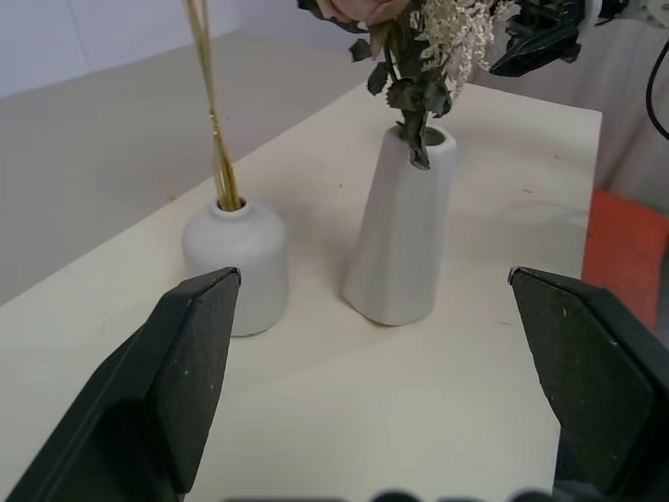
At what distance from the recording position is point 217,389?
0.084m

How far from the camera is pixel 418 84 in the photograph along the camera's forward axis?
0.634 ft

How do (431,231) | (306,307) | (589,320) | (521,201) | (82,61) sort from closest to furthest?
(589,320)
(431,231)
(306,307)
(521,201)
(82,61)

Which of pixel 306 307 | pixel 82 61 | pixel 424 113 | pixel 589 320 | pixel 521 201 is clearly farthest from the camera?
pixel 82 61

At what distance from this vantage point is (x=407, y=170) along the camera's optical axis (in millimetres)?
240

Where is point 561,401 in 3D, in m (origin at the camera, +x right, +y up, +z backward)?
(0.044, -0.029, -0.080)

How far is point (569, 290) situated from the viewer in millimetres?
79

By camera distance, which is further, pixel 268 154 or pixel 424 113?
pixel 268 154

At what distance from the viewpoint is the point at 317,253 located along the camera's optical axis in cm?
36.8

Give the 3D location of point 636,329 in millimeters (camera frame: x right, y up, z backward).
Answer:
(49, -13, -67)

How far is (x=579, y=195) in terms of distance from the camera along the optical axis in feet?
1.563

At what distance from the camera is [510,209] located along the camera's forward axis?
443 mm

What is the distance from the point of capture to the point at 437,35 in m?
0.176

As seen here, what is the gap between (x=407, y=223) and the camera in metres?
0.258

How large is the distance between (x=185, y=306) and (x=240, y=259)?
18.2cm

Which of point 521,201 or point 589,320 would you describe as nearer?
point 589,320

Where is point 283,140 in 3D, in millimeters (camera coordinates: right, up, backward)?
(-66, 144, -530)

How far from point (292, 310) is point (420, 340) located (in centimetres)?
10.0

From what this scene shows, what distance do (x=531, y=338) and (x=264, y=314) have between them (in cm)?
22.0

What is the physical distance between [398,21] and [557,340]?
0.532 ft

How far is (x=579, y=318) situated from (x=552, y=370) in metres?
0.016

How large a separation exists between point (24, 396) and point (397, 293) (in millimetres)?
252

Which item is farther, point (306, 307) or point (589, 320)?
point (306, 307)
